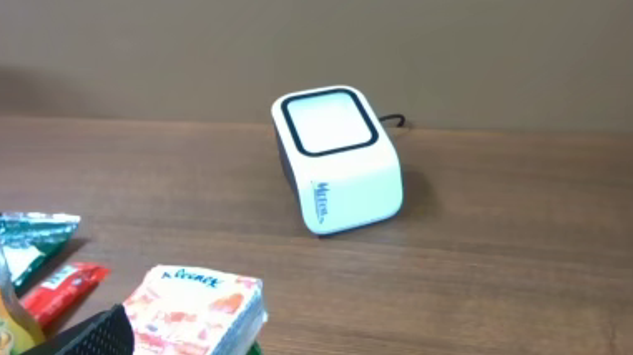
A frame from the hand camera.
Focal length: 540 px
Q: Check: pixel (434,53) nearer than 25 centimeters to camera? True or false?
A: false
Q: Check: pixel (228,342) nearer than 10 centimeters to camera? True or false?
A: false
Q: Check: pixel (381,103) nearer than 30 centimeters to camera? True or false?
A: false
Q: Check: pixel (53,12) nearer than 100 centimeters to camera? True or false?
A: true
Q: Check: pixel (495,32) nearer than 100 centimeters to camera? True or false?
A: true
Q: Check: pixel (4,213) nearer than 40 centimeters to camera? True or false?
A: false
